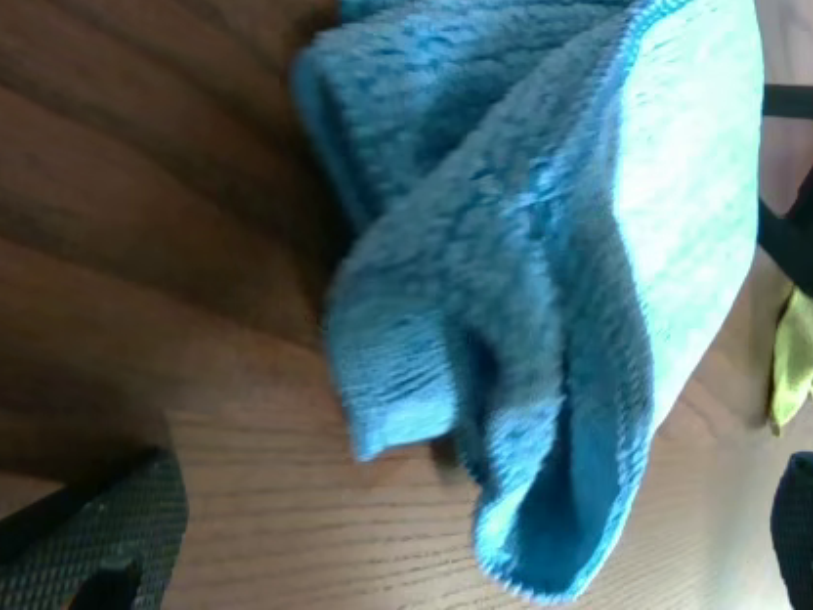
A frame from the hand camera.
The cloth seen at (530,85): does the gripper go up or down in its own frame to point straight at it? up
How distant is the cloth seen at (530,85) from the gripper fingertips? 0.065 m
